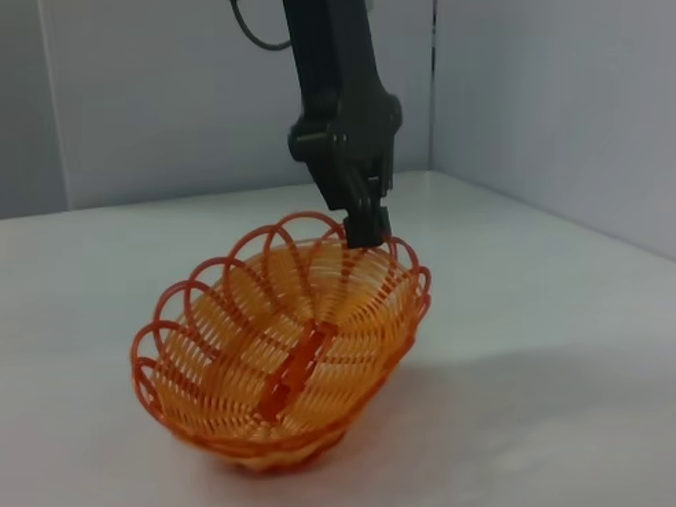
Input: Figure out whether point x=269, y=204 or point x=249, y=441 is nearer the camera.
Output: point x=249, y=441
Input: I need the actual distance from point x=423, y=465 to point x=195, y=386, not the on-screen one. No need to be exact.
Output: 11cm
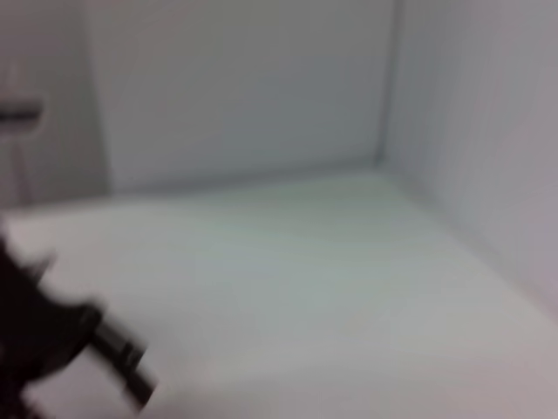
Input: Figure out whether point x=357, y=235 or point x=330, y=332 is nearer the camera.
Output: point x=330, y=332
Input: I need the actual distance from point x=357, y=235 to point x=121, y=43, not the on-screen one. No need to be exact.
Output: 36cm
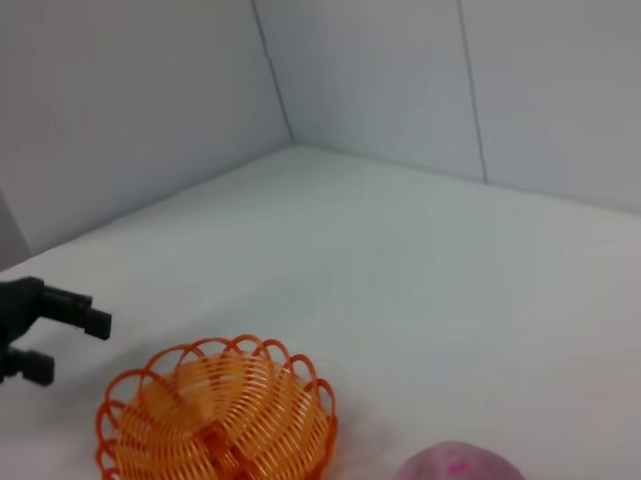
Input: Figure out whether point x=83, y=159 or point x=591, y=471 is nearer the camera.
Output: point x=591, y=471
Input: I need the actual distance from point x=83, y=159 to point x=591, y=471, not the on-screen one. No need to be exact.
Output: 70cm
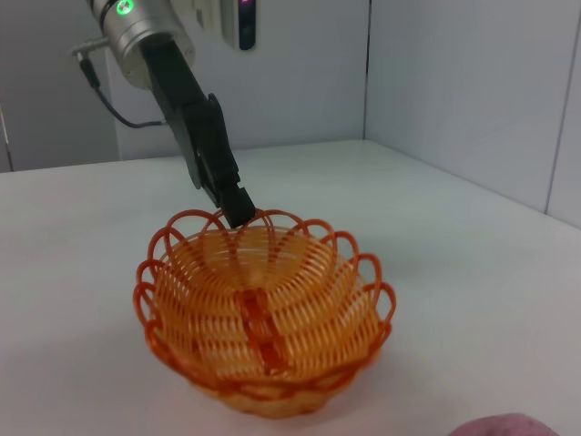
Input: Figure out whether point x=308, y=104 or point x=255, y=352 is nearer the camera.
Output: point x=255, y=352
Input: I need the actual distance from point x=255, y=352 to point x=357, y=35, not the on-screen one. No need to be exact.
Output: 64cm
